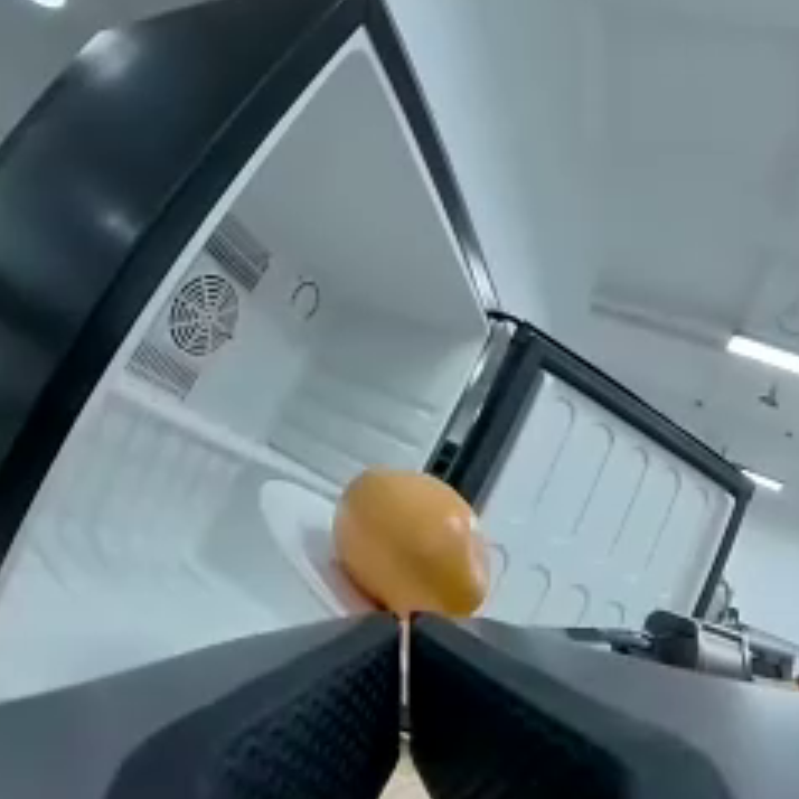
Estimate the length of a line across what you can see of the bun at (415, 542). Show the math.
True size ≈ 7.7 cm
Edge pixels: (334, 542), (485, 542)
Apparent size = 485 - 334 = 151 px
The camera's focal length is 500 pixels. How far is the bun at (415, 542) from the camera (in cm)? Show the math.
Depth = focal length · true size / apparent size = 500 · 7.7 / 151 = 25.5 cm
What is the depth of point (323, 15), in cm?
24.6
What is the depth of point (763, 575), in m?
4.872
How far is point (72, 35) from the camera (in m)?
2.886
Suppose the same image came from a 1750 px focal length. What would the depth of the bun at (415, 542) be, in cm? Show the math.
Depth = focal length · true size / apparent size = 1750 · 7.7 / 151 = 89.2 cm
